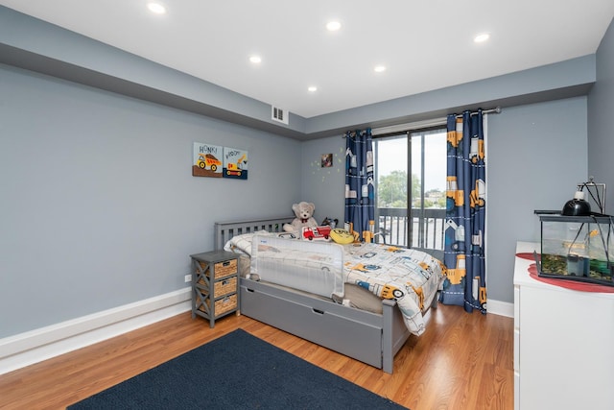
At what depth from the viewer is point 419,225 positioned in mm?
3855

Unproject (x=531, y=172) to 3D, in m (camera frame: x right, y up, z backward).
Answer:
(2.47, 0.36, -2.96)

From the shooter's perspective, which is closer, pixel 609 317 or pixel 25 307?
pixel 609 317

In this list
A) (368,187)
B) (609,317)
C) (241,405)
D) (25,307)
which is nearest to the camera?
(609,317)

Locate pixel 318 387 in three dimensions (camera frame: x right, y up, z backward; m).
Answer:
(0.08, -1.31, -1.93)

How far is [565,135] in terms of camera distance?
280 centimetres

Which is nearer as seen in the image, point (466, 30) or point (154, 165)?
point (466, 30)

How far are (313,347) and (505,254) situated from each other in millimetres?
2450

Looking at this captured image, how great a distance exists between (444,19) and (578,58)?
1.56 metres

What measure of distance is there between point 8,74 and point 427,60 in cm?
350

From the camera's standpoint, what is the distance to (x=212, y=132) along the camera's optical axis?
137 inches

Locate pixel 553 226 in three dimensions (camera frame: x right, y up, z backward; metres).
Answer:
(1.41, -0.12, -1.54)

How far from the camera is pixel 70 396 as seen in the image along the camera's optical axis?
186cm

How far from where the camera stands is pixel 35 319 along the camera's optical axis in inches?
87.7

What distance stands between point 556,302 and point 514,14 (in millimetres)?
1918

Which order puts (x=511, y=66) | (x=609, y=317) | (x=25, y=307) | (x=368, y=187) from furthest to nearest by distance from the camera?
(x=368, y=187), (x=511, y=66), (x=25, y=307), (x=609, y=317)

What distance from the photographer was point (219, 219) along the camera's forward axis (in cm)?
357

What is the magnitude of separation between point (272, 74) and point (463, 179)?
2.54 meters

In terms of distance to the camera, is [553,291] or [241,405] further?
[241,405]

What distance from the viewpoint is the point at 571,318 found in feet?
4.47

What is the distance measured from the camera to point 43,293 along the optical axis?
2.27 metres

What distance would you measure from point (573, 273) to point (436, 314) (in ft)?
6.34

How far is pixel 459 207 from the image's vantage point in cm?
329
